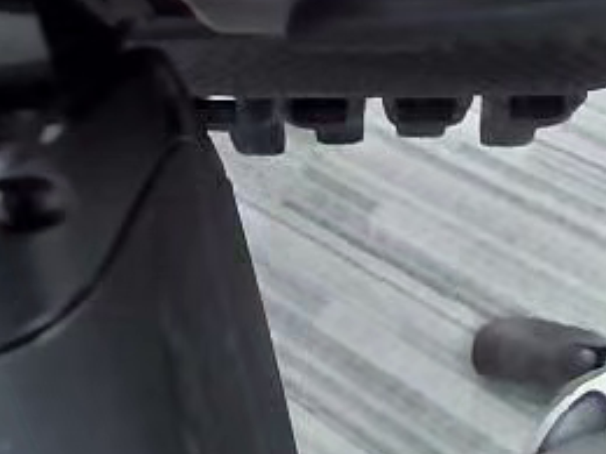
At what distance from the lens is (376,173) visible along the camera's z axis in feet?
2.257

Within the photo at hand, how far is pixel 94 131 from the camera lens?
0.050 metres

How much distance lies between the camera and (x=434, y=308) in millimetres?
633

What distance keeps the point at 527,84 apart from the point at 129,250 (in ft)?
0.184

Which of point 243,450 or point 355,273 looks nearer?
point 243,450

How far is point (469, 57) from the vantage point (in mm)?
76

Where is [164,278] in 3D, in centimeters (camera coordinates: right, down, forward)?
(-1.0, 0.4, 5.1)

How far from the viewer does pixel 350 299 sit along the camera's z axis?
0.668 metres

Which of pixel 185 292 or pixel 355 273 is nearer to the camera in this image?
pixel 185 292

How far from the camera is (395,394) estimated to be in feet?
2.066

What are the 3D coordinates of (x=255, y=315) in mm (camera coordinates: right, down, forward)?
(-5, 9, 70)

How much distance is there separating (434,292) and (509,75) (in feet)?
1.865

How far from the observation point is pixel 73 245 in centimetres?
4.4

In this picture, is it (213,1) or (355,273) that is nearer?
(213,1)

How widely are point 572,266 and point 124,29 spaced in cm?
58.4

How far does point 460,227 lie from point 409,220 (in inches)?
1.95

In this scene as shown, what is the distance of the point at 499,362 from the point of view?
0.580 metres

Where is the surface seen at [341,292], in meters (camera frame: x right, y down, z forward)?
(0.037, 0.064, 0.674)

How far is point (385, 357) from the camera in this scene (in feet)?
2.102
